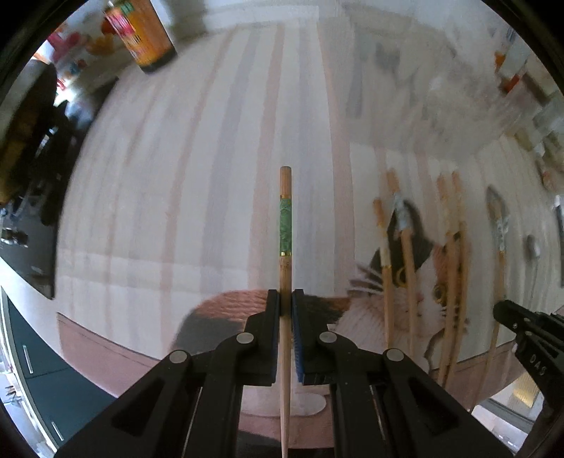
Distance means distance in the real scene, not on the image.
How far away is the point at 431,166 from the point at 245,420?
0.958ft

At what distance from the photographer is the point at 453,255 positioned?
151 mm

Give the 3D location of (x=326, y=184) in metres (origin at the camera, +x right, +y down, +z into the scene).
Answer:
(0.035, -0.044, 0.169)

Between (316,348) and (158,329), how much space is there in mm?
152

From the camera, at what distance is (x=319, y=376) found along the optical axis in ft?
0.207

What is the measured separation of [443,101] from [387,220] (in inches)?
8.34

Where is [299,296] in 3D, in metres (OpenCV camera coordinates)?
(0.008, 0.030, 0.112)

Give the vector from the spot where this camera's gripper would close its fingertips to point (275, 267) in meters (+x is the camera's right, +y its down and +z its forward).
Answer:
(-0.006, -0.013, 0.029)

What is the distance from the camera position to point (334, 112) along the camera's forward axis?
18.3cm

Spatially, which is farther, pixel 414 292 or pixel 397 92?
pixel 397 92

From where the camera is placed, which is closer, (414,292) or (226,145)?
(414,292)

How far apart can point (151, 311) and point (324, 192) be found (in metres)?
0.181

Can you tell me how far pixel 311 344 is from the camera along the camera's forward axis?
0.241 ft

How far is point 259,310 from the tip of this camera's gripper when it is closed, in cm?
3.4

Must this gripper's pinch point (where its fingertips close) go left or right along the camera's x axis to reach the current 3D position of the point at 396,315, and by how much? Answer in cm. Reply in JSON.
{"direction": "right", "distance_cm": 8.9}

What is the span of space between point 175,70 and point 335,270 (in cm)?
34.2

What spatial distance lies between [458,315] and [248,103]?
29.4cm

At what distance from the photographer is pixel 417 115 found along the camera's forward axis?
18.0cm

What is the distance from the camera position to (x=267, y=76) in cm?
19.7

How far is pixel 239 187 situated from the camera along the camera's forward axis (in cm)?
17.2

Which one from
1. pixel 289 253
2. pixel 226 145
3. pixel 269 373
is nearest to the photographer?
pixel 269 373

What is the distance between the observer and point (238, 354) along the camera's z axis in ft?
0.212

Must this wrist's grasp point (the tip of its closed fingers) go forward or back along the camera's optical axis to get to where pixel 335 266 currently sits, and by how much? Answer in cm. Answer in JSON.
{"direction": "forward", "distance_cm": 2.7}

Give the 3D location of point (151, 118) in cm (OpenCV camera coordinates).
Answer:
(-16.3, -14.8, 19.7)

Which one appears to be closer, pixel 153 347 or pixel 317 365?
pixel 317 365

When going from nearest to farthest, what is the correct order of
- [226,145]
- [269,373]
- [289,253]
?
1. [269,373]
2. [289,253]
3. [226,145]

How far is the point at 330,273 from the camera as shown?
157mm
